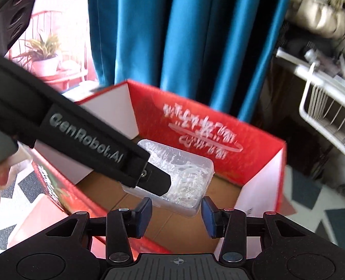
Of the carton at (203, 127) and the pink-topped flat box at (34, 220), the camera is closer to the pink-topped flat box.
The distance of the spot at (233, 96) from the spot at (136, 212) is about 41.1 cm.
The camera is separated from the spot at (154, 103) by 34.6 cm.
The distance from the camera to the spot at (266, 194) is 20.7 cm.
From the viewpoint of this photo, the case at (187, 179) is 14.2 cm away.
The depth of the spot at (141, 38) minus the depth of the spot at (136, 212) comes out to 32.6 cm.
